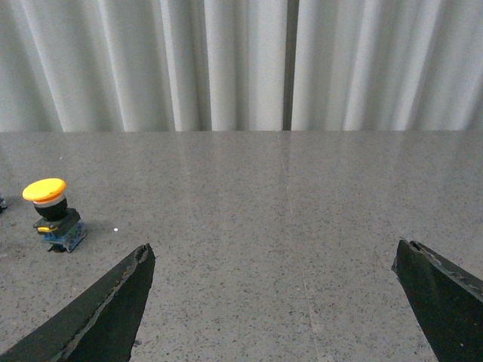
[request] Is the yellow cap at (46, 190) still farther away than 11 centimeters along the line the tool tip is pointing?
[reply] Yes.
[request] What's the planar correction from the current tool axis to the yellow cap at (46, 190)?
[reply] Left: 206 millimeters, down: 86 millimeters.
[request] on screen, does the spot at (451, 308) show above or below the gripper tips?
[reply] Below.
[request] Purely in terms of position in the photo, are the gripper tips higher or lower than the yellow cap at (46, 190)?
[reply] Lower.
